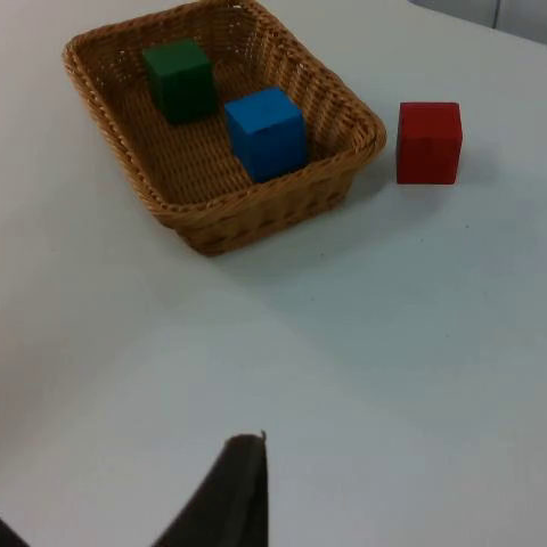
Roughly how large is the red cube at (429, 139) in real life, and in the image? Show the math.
True span: about 6.6 cm
Endpoints: (429, 103), (429, 184)
Span in the image = 184 - 103 = 81 px
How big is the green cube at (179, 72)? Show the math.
True span: about 7.0 cm
Endpoints: (173, 42), (190, 120)
Span in the image = sqrt((190 - 173)^2 + (120 - 42)^2) = 80 px
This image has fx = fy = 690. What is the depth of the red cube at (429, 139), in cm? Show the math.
Distance from the camera = focal length * true span / span in the image = 690 * 6.6 / 81 = 56.2 cm
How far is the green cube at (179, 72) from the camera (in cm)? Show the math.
Distance from the camera = focal length * true span / span in the image = 690 * 7.0 / 80 = 60.4 cm
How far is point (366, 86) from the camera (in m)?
0.690
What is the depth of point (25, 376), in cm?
47.5
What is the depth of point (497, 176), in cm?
59.3
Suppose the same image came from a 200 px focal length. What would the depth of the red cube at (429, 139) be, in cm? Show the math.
Distance from the camera = focal length * true span / span in the image = 200 * 6.6 / 81 = 16.3 cm
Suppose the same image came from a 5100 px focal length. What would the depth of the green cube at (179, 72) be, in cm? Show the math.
Distance from the camera = focal length * true span / span in the image = 5100 * 7.0 / 80 = 446.2 cm
